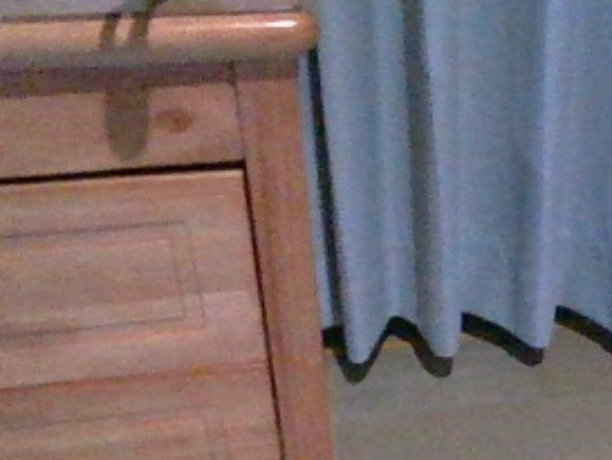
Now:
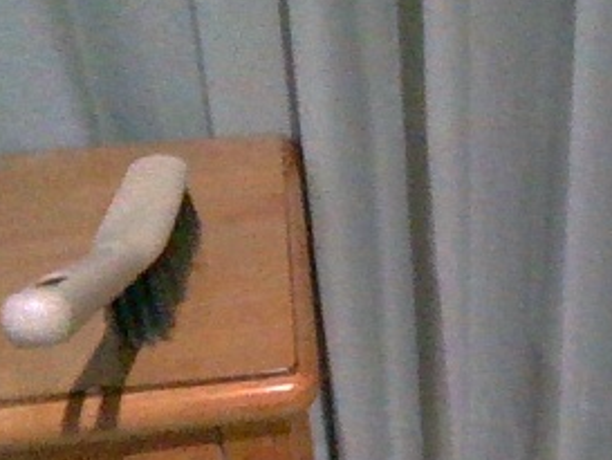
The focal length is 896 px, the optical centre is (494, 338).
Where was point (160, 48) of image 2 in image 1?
hidden
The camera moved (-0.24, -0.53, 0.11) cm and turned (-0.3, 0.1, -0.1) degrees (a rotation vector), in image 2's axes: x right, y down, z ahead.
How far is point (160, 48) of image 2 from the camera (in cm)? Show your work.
Same point in image 1: hidden, so can't triangulate
Depth by eye ≈ 75.6 cm
